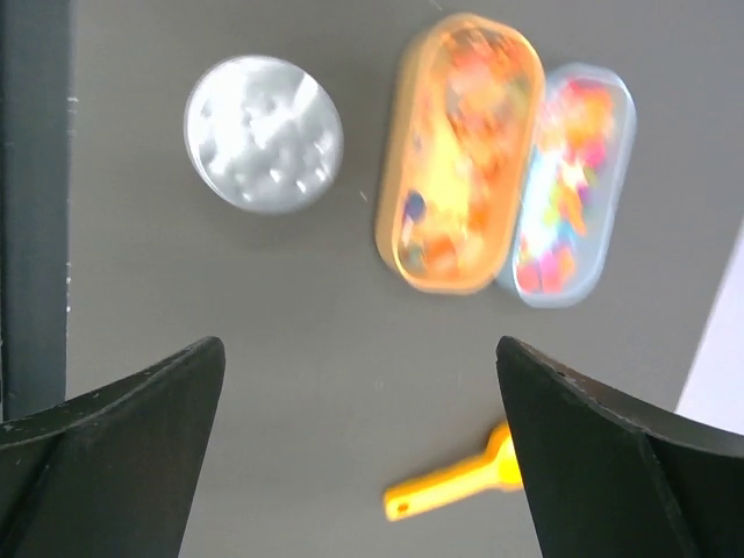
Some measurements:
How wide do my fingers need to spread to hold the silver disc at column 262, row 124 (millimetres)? Around 85 mm across.
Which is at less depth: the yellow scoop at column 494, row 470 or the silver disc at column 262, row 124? The silver disc is closer to the camera.
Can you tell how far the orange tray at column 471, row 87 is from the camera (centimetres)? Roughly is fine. 34 cm.
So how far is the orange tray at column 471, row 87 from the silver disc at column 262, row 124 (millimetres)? 172 mm or so.
